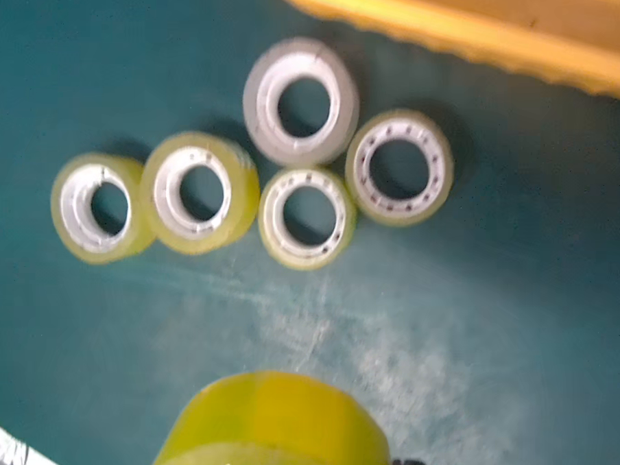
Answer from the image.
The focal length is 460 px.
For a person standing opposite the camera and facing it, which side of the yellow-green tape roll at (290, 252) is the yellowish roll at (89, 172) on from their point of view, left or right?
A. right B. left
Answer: A
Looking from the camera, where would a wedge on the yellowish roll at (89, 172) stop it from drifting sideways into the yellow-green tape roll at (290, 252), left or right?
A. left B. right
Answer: B
